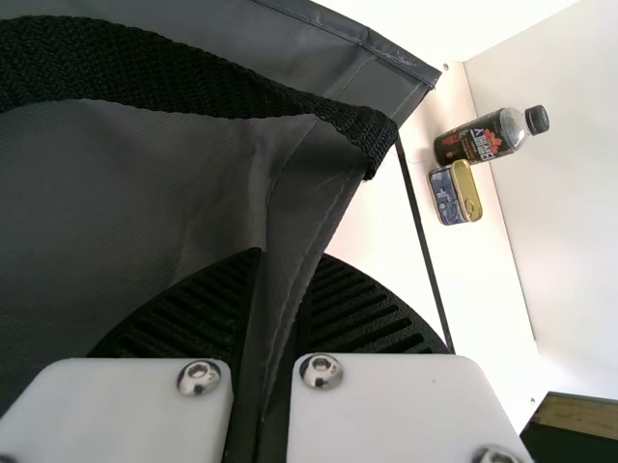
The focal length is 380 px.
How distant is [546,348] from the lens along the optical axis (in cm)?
71.7

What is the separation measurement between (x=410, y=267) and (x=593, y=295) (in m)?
0.384

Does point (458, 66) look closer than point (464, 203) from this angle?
No

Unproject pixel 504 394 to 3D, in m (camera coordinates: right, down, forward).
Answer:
(0.331, 0.286, 0.632)

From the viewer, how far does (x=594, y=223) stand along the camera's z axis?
62.9cm

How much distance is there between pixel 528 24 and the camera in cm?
65.6

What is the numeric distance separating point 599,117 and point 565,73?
0.306 feet

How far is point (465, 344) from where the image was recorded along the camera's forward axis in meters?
0.572

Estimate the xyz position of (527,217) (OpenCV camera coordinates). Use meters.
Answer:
(0.412, -0.015, 0.705)

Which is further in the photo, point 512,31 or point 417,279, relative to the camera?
point 512,31

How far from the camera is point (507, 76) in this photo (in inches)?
27.38

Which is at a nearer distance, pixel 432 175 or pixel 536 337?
pixel 432 175

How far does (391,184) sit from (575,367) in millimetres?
523

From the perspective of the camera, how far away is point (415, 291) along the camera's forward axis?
1.680ft

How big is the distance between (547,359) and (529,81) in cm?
52.4

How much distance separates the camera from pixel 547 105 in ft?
2.147

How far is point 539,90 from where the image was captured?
662 millimetres

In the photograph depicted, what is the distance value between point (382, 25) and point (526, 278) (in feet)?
1.751

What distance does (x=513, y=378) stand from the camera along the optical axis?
65.9cm

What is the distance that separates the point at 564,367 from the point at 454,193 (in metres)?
0.439

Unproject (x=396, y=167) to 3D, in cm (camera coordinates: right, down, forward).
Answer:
(12.4, -8.2, 53.3)
